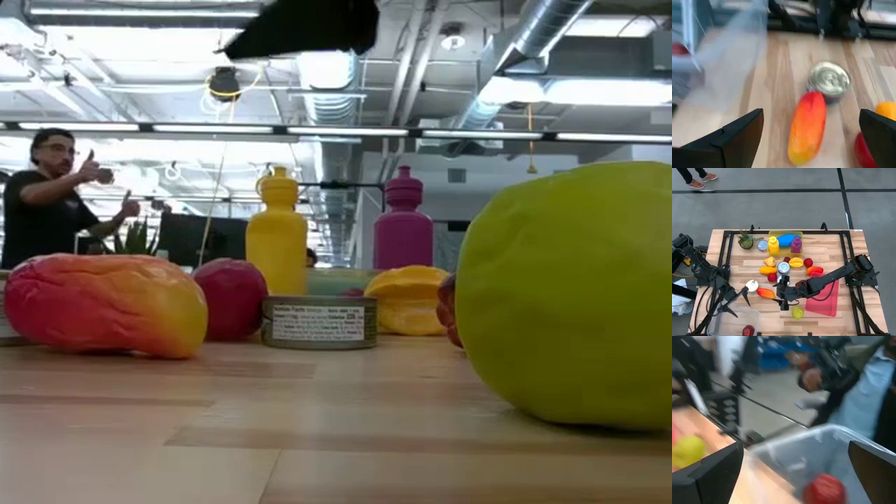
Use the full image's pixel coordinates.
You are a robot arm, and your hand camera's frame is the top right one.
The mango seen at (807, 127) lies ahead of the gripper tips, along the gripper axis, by 4.1 inches.
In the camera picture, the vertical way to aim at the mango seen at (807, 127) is down.
